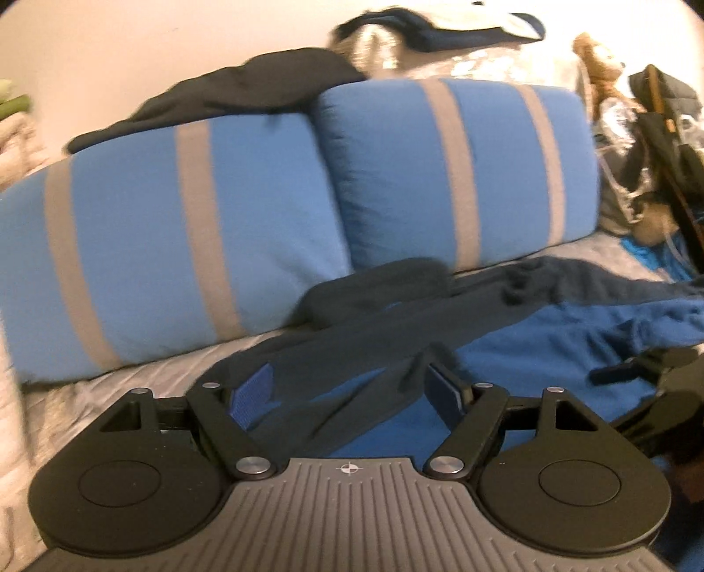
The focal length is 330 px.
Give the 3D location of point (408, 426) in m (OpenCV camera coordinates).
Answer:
(0.048, 0.118, 0.269)

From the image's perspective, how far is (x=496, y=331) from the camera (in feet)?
1.17

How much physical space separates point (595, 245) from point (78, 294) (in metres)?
0.84

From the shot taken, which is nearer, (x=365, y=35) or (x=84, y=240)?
(x=84, y=240)

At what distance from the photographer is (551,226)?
18.98 inches

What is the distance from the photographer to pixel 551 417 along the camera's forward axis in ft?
0.23

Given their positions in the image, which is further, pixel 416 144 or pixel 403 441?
pixel 416 144

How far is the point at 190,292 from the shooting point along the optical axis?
361 millimetres

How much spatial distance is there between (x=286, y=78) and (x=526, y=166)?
1.263ft

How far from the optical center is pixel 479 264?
0.47 meters

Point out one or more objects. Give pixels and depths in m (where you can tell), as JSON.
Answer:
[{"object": "teddy bear", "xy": [603, 66]}, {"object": "dark garment", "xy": [246, 92], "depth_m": 0.368}]

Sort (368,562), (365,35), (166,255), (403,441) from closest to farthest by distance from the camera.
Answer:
(368,562) < (403,441) < (166,255) < (365,35)

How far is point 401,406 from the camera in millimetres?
285

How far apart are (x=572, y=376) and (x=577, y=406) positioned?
0.940 ft

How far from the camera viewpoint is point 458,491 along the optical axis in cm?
5.1

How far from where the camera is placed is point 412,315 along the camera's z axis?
14.90 inches

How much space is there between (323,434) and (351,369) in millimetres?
84

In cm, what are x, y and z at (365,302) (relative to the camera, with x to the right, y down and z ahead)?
(1.4, 1.1, 39.4)
